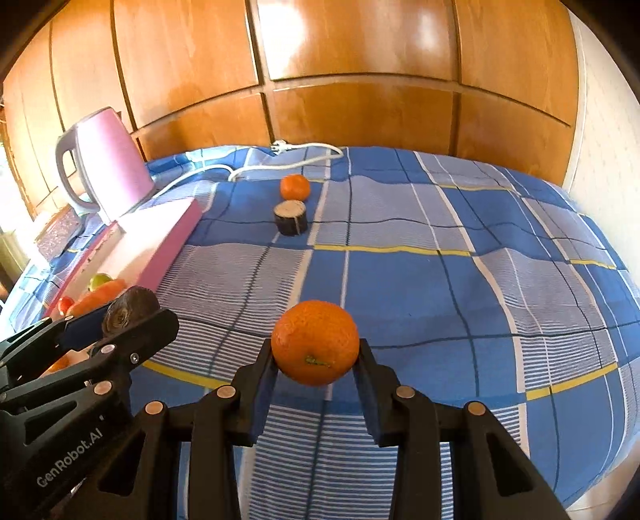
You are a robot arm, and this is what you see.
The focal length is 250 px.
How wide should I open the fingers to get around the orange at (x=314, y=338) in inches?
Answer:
About 1.4 in
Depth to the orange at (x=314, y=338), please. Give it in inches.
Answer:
About 3.7 in
